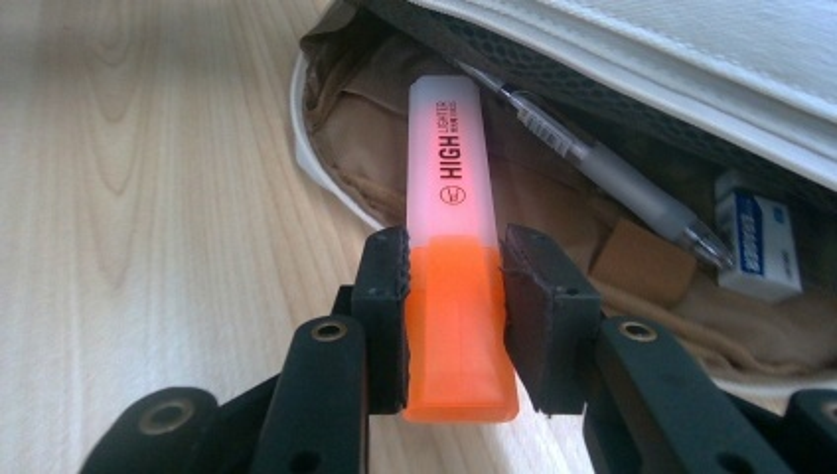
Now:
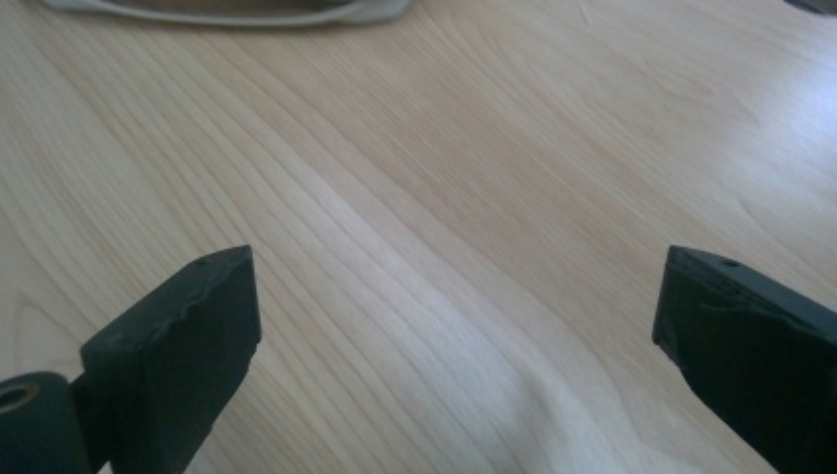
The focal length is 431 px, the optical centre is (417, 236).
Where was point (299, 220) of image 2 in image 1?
out of view
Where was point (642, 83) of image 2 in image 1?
out of view
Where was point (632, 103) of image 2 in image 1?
out of view
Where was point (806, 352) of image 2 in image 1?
on the gripper
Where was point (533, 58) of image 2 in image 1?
out of view
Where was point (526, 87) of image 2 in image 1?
out of view
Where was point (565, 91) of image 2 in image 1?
out of view
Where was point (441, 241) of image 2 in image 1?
out of view
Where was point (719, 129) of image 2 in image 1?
out of view
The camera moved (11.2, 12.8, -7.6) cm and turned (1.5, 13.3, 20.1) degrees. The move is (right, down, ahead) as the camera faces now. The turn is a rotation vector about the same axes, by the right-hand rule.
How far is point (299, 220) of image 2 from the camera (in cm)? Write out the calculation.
In image 1: out of view, so can't triangulate
Depth by eye: about 16.8 cm
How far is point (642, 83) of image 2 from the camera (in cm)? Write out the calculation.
In image 1: out of view, so can't triangulate
Depth by eye: about 21.3 cm
